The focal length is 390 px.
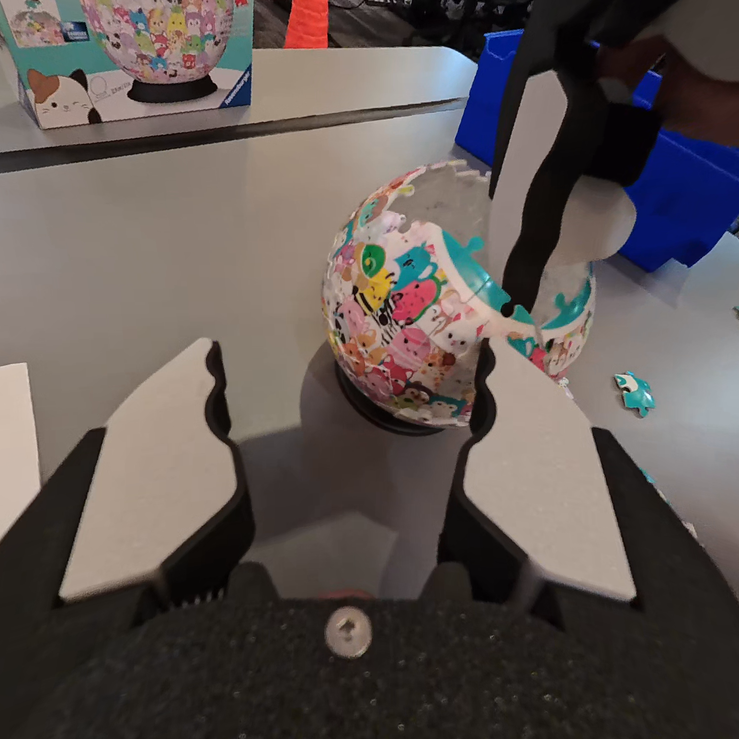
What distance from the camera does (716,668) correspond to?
0.052 meters

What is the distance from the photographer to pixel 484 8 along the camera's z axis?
113.13 inches

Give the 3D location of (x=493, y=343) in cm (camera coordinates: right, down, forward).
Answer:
(3.7, -0.8, 11.9)

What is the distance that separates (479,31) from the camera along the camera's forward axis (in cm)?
286.0

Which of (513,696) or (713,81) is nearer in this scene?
(513,696)

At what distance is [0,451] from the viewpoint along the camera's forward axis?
0.169 m

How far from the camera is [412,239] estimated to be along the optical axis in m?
0.143

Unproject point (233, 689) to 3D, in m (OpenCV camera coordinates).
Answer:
(-0.016, 0.037, 0.044)

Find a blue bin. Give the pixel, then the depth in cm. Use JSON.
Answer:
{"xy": [691, 183], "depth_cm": 34.2}

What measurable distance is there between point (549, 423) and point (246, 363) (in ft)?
0.595

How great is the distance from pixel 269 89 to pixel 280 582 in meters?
0.480

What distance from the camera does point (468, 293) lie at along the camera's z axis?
0.138 metres

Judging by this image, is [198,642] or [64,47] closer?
[198,642]

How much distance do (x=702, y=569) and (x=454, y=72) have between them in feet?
2.424

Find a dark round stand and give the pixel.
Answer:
(372,412)

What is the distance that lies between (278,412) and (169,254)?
0.140 metres

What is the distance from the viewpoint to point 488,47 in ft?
1.287

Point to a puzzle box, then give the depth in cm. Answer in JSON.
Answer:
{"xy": [119, 14], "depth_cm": 27.2}

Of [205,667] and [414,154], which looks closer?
[205,667]

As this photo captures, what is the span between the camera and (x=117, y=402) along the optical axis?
19.6cm
